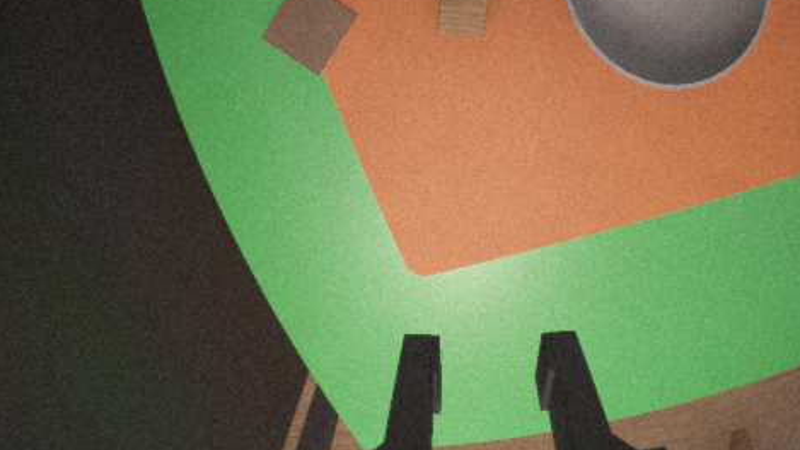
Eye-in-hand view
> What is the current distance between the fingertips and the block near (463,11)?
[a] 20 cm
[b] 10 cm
[a] 20 cm
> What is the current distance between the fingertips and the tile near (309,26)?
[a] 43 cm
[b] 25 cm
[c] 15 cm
[b] 25 cm
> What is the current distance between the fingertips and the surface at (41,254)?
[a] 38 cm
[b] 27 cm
[a] 38 cm
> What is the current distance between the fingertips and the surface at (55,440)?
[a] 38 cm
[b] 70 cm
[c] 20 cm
[a] 38 cm
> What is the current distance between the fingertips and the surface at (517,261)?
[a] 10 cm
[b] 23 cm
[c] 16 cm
[b] 23 cm
